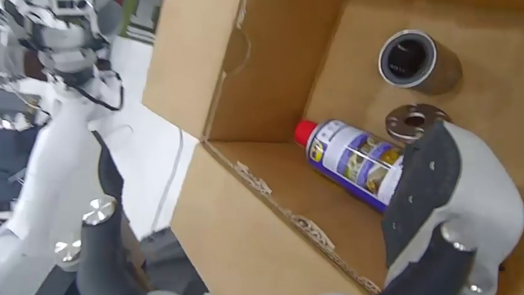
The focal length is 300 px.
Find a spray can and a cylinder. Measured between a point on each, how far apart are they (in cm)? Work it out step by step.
Spray can: at (354, 162), depth ≈ 30.5 cm
Cylinder: at (417, 61), depth ≈ 27.9 cm
Difference in the image plane ≈ 11.1 cm
Depth difference = 30.5 - 27.9 = 2.6 cm
Distance = √(difference in the image plane² + depth difference²) = √(11.1² + 2.6²) = 11.4 cm
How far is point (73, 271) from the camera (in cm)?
7.9
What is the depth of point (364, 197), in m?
0.301
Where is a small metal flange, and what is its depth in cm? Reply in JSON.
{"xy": [414, 121], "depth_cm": 30.6}
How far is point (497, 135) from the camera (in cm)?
26.5
